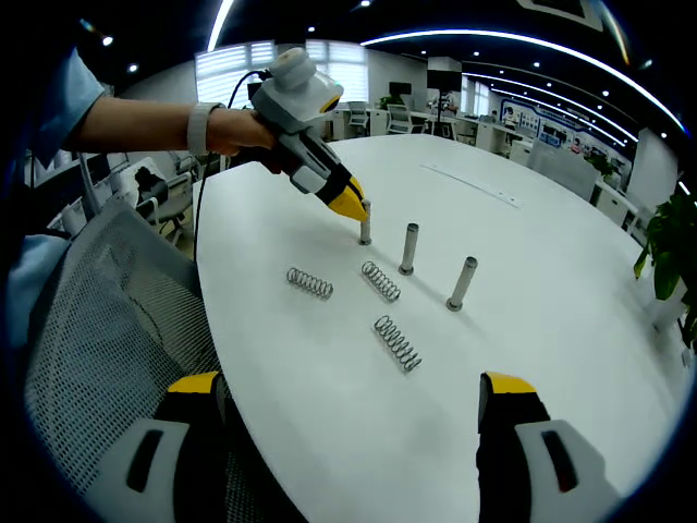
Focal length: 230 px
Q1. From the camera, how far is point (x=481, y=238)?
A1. About 31.0 centimeters.

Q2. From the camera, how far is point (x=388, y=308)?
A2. About 22.1 centimeters.

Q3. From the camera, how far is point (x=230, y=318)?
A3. About 21.1 centimeters.

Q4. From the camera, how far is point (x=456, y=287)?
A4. About 20.2 centimeters.

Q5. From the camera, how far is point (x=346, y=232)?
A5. About 32.2 centimeters.

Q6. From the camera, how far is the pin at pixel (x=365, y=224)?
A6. About 27.8 centimeters.

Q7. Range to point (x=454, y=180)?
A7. About 49.8 centimeters.

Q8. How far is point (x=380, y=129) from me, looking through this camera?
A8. About 333.8 centimeters.

